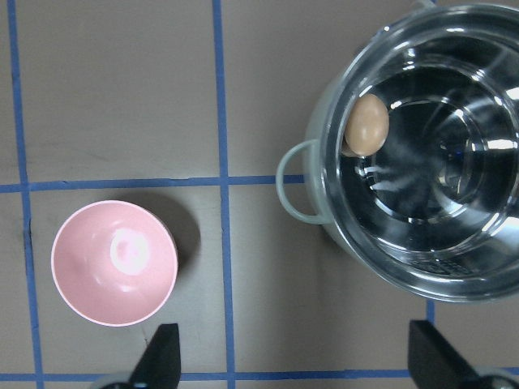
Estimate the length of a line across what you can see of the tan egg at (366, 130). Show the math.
True span ≈ 6.0 cm
Edge pixels: (362, 155), (372, 94)
Span in the image = √((372 - 362)² + (155 - 94)²) = 62 px
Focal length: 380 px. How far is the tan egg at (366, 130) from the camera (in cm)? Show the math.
Depth = focal length × true span / span in the image = 380 × 6.0 / 62 = 36.8 cm
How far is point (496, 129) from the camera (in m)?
0.378
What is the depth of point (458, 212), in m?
0.395
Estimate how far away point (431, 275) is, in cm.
31.0
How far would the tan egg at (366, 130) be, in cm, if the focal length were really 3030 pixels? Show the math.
Depth = focal length × true span / span in the image = 3030 × 6.0 / 62 = 293.2 cm
